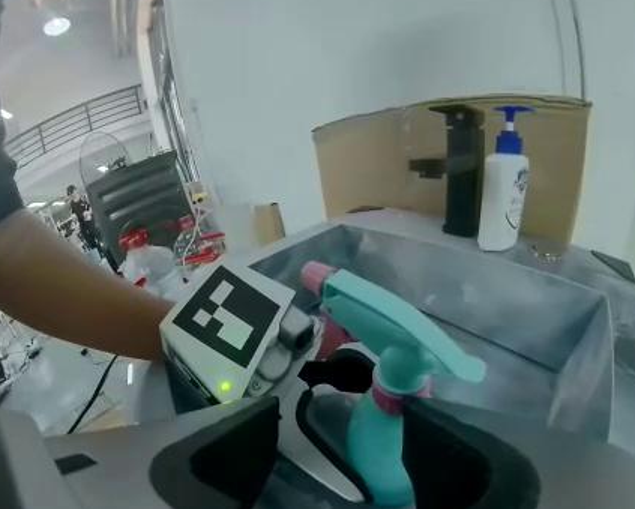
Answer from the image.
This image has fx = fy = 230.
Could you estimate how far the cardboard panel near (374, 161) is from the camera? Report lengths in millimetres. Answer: approximately 483 millimetres
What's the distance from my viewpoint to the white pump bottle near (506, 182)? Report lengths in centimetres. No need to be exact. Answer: approximately 19 centimetres
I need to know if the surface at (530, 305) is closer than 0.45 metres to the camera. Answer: yep
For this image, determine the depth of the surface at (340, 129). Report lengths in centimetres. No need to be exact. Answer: approximately 53 centimetres
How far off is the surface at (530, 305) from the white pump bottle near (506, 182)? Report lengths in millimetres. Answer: approximately 145 millimetres
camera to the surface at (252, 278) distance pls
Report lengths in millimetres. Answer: approximately 160 millimetres
